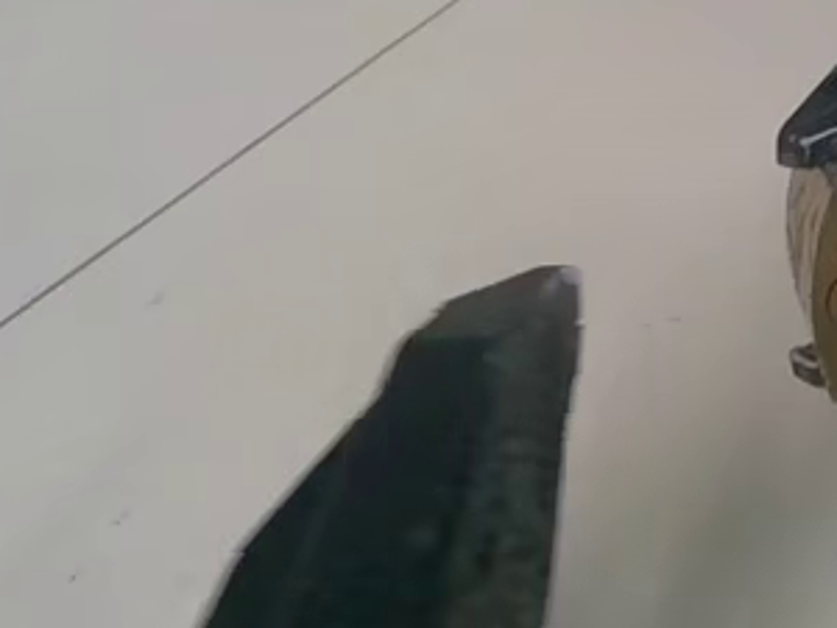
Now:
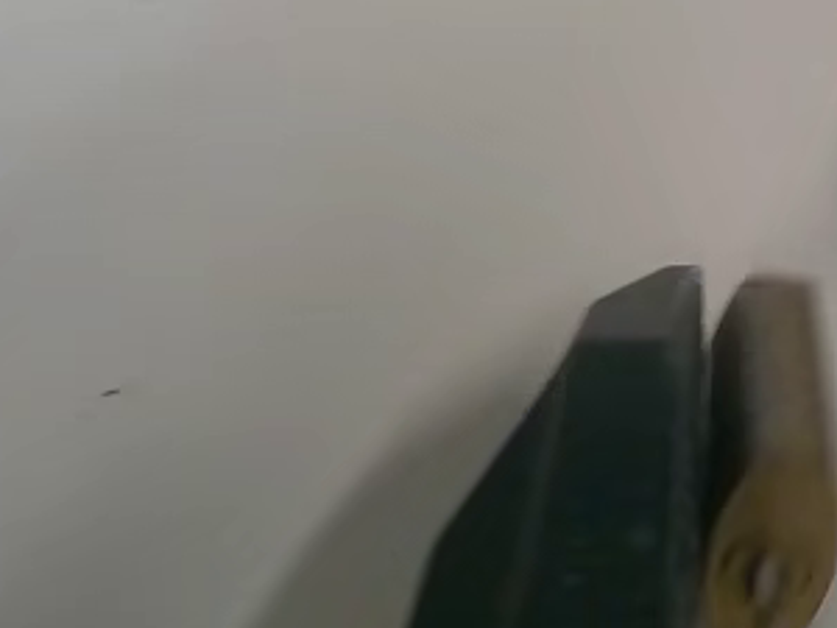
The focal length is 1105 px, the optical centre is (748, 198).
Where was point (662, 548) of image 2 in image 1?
on the gripper
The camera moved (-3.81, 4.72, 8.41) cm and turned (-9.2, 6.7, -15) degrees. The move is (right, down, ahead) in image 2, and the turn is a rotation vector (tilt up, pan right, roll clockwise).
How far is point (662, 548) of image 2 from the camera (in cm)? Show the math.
In image 1: it moves with the camera, so can't triangulate
Depth by eye ≈ 6.3 cm
